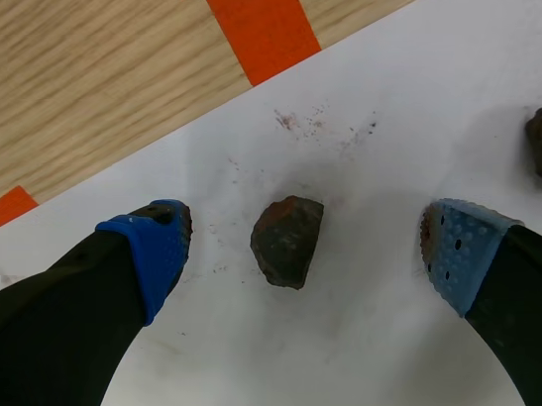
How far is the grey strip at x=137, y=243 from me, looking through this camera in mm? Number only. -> can't see any grey strip
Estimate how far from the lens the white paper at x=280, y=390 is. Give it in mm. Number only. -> 154
